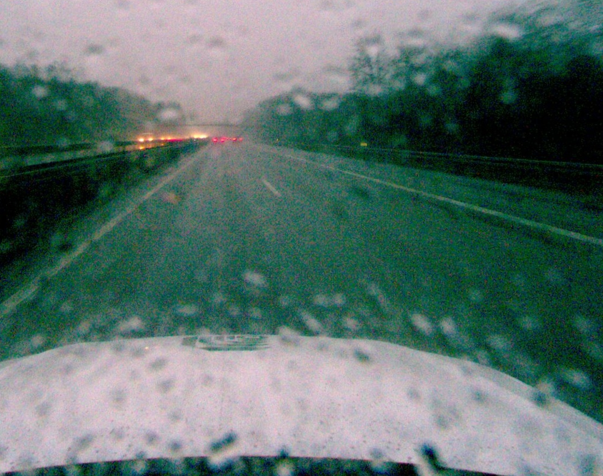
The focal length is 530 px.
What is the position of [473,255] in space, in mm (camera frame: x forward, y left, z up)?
(7204, -2060, -163)

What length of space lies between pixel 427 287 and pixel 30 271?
421 centimetres

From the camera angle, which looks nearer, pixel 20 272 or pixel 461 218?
pixel 20 272

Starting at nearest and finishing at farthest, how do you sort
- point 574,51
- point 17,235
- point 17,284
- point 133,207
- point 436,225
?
point 17,284
point 17,235
point 436,225
point 133,207
point 574,51

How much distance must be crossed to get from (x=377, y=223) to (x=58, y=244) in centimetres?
521

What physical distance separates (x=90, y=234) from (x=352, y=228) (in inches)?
168

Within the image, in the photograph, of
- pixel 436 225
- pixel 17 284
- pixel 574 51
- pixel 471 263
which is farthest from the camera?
pixel 574 51

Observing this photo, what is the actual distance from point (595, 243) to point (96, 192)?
32.0 feet

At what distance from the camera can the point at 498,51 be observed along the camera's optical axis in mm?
46250

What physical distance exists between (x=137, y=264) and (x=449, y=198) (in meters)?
9.04

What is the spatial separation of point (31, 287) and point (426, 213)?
25.5 ft

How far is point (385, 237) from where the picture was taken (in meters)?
8.30

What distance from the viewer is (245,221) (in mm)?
9704

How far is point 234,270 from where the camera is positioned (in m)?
6.18

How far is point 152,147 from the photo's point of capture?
3078 cm

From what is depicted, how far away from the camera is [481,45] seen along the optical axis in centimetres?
4607

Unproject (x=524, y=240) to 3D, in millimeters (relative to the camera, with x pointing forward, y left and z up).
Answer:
(8208, -3042, 33)

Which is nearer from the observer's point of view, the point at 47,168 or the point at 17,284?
the point at 17,284

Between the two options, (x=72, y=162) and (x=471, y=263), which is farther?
(x=72, y=162)

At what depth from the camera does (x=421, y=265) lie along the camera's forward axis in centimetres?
665

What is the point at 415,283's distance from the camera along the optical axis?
589cm

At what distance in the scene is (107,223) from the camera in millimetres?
9067

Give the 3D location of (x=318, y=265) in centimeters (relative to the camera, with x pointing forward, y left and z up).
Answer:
(646, -14, -29)
